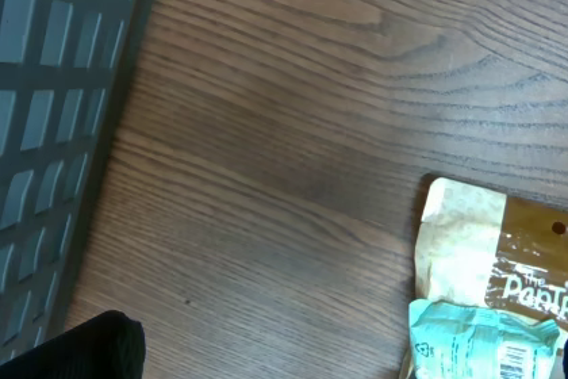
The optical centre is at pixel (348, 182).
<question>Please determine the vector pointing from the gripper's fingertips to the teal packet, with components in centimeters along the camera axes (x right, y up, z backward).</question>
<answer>[7.4, -5.9, -14.1]</answer>
